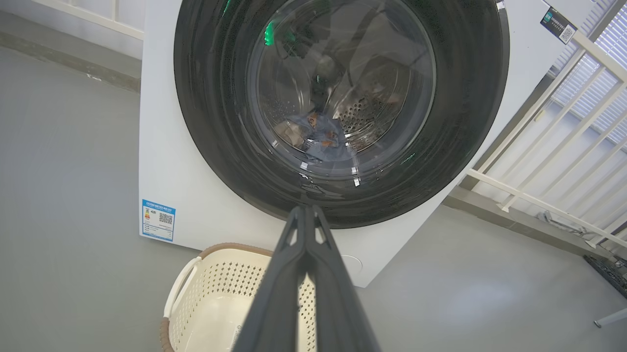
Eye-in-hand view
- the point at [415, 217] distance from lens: 49 cm
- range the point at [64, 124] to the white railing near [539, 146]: 185 cm
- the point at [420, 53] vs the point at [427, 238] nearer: the point at [420, 53]
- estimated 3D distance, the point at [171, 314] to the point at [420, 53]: 51 cm
